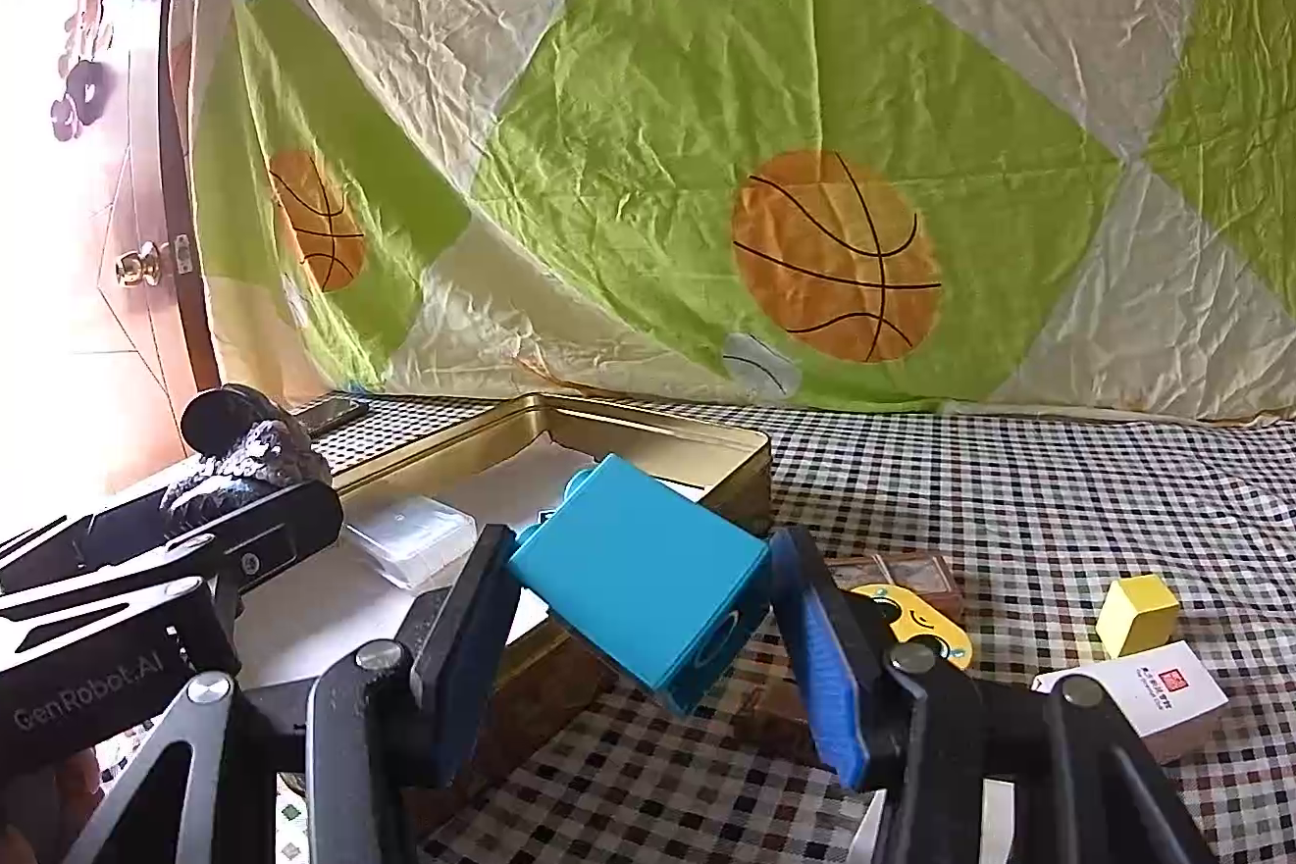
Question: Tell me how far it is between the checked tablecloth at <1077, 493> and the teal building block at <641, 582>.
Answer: 344mm

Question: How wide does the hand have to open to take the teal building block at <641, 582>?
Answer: 43mm

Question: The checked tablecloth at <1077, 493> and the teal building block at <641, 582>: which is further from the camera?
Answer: the checked tablecloth

